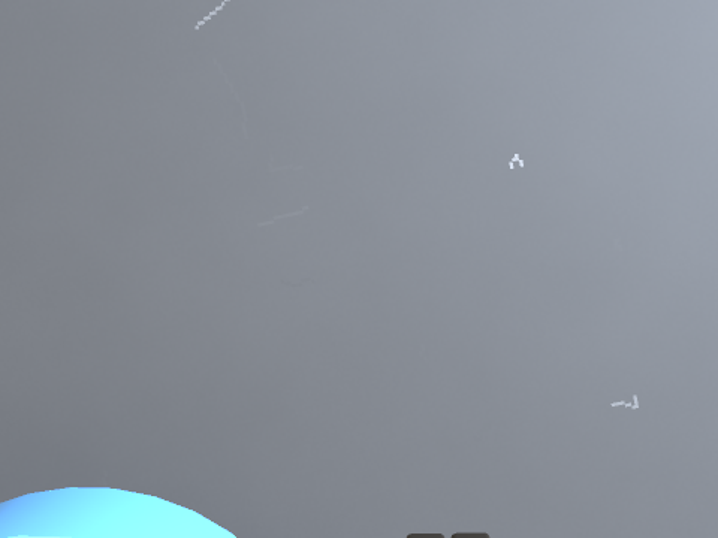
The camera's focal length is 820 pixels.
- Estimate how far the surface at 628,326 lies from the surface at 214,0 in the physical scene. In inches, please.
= 4.1
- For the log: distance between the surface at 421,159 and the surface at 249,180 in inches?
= 1.3
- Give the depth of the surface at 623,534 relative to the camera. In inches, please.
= 6.6
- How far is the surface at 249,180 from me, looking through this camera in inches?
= 6.4
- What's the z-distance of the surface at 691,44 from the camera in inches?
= 6.2
